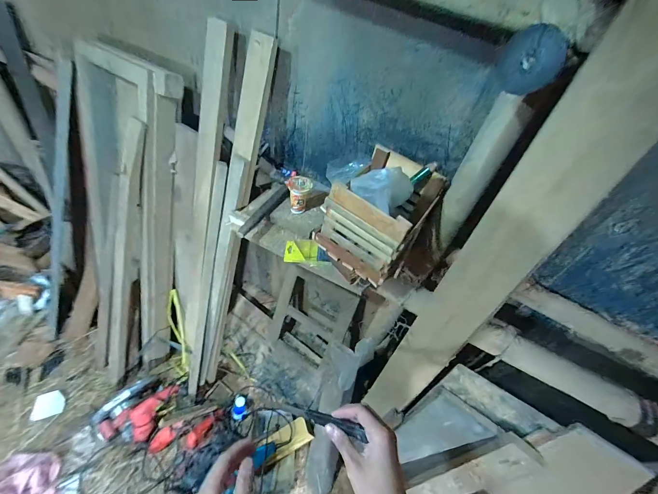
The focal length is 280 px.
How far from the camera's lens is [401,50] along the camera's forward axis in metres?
0.59

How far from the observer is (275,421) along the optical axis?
48.37 inches

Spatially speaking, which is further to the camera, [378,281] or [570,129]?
[378,281]

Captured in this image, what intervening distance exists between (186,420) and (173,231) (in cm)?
79.6

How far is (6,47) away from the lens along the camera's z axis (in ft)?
4.49

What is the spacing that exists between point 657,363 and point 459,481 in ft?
1.89

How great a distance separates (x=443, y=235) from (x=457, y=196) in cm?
10.5

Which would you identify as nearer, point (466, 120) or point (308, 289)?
point (466, 120)

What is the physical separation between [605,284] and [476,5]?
0.66 metres

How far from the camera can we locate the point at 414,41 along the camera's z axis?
1.855 feet

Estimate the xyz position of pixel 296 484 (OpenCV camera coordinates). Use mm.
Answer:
(-132, 973, 1134)

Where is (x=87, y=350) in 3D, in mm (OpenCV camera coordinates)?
(-1215, 521, 1390)

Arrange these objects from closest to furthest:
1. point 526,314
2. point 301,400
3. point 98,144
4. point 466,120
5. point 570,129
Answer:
point 570,129
point 466,120
point 526,314
point 98,144
point 301,400

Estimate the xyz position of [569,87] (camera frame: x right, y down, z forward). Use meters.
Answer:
(0.316, -0.209, 0.362)

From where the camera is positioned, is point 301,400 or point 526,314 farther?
point 301,400

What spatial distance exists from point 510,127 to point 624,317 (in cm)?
60.0

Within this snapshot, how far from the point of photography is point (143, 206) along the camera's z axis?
951 millimetres

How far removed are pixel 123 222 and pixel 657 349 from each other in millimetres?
1531

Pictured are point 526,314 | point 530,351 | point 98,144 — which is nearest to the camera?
point 530,351

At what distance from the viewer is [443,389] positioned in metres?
0.74

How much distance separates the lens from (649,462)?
59.4 cm

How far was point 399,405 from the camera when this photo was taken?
891 mm

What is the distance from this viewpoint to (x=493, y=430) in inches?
26.71
